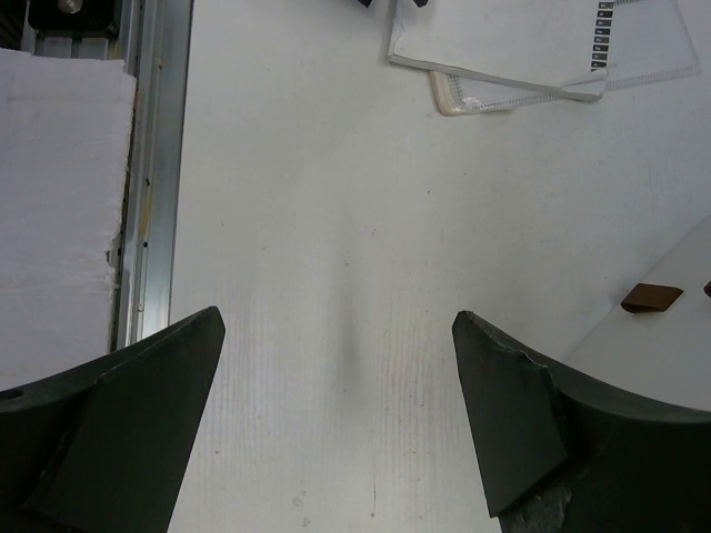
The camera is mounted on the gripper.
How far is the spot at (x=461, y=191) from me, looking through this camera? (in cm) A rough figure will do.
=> 35
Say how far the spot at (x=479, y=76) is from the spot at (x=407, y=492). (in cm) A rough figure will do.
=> 33
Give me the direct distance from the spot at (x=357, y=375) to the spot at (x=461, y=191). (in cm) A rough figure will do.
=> 17
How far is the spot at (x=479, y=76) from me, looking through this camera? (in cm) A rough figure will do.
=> 36
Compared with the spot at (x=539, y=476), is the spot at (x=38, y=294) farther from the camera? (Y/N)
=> Y
